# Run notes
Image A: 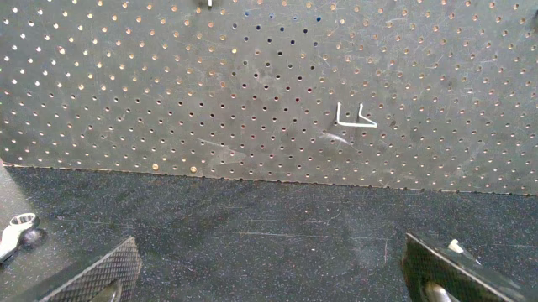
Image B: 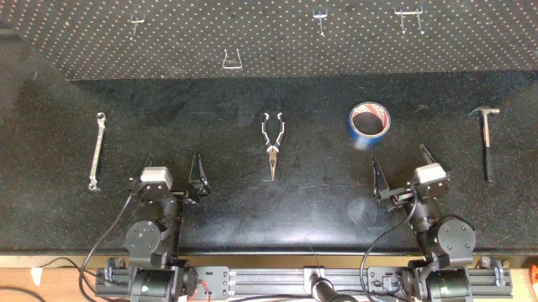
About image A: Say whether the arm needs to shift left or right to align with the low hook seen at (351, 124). right
